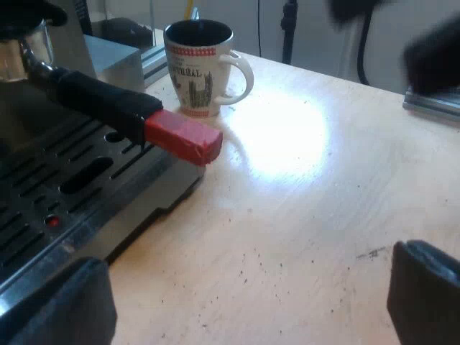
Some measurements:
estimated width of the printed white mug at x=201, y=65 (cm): 9
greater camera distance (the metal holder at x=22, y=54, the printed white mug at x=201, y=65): printed white mug
